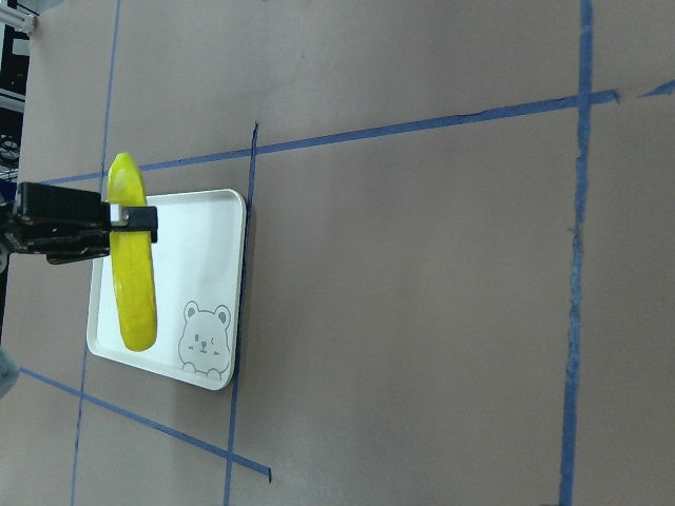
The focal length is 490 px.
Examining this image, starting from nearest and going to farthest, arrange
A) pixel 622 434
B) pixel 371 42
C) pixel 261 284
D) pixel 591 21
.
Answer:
pixel 622 434 → pixel 591 21 → pixel 371 42 → pixel 261 284

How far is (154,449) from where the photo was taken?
72.5cm

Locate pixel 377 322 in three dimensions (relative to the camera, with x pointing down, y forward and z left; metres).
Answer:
(0.074, 0.511, -0.040)

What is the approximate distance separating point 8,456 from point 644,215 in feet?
4.054

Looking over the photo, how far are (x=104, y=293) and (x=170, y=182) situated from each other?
24.7cm

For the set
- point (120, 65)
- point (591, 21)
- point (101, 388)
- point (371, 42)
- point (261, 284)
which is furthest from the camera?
point (120, 65)

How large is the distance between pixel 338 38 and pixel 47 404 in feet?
2.843

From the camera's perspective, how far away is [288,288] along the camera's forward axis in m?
0.591

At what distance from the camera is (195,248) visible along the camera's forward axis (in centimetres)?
70.6

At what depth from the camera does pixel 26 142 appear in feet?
3.689

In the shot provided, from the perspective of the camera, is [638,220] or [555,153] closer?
[638,220]

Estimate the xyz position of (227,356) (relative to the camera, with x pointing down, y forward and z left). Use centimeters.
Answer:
(14.0, 64.6, 14.8)

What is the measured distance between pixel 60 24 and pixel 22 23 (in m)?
0.163

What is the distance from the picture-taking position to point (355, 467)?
0.511 metres

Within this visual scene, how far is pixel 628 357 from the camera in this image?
0.372 metres

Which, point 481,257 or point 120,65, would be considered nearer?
point 481,257

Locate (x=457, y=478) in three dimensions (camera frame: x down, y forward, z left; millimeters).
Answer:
(207, 445, -108)

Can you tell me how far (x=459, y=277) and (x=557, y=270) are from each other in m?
0.087

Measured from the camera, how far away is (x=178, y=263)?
728 millimetres

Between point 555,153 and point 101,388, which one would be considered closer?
point 555,153

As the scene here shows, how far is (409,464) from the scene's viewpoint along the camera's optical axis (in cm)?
47.4

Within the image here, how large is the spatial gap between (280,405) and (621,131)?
45.1 centimetres

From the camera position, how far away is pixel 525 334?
0.419 m
